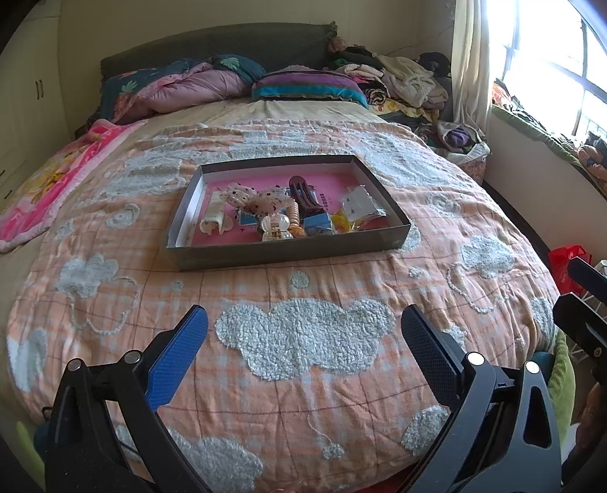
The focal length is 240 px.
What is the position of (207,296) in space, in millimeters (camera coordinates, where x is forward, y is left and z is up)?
(241, 104, -54)

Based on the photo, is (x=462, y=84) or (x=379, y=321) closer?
(x=379, y=321)

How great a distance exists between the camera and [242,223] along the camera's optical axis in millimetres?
329

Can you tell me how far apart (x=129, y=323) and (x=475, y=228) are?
54.8cm

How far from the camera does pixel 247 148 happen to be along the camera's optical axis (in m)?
0.513

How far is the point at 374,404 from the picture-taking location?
17.4cm

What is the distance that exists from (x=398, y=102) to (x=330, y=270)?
1707 mm

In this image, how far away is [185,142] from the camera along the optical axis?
56.4 centimetres

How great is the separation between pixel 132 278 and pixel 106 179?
425mm

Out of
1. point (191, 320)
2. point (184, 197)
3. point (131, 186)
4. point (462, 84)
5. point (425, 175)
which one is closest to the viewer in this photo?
point (191, 320)

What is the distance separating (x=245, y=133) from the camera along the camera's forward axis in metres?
0.617

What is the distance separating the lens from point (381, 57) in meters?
1.460

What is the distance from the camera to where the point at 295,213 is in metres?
0.321

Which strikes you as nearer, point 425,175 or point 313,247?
point 313,247

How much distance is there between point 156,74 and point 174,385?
1.483 meters

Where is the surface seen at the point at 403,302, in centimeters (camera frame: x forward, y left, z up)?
(24.9, -11.4, -6.4)

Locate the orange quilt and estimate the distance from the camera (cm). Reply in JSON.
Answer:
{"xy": [303, 383], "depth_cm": 18.8}

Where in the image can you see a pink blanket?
(52, 182)

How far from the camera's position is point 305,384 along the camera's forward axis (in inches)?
7.40
